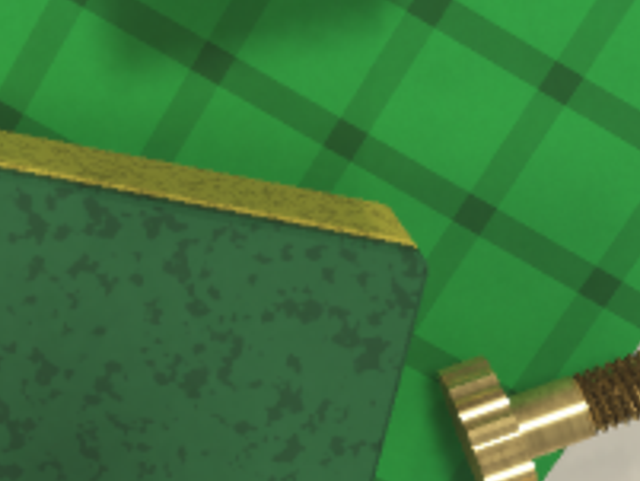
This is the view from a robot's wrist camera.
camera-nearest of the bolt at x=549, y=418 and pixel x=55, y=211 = pixel x=55, y=211
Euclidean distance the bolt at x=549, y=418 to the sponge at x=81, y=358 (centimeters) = 8.4
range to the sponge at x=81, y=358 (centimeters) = 24.5
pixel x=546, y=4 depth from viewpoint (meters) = 0.276
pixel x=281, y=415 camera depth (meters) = 0.252
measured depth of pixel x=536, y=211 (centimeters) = 28.5
